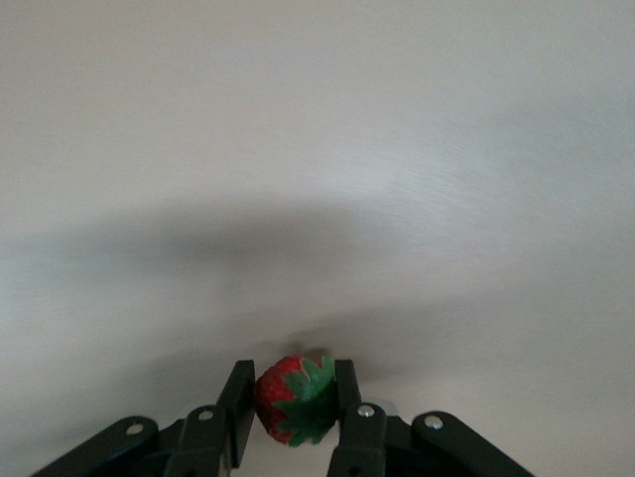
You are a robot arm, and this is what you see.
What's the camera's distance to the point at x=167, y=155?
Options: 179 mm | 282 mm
179 mm
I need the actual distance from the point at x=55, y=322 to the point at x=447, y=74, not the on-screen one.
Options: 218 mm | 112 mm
218 mm
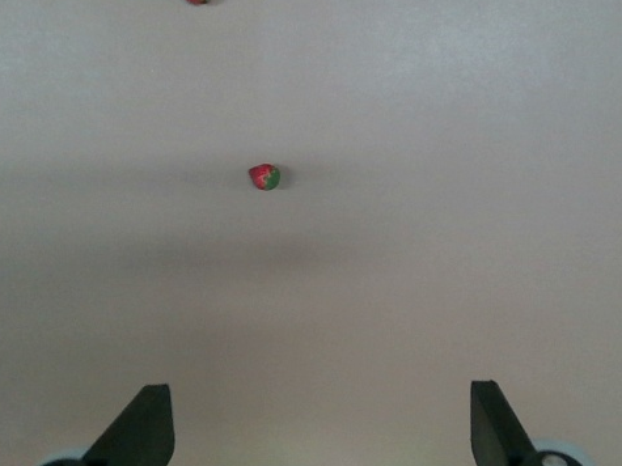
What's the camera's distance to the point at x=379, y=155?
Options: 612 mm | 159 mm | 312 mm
612 mm
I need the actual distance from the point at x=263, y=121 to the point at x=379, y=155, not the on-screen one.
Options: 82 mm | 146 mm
146 mm
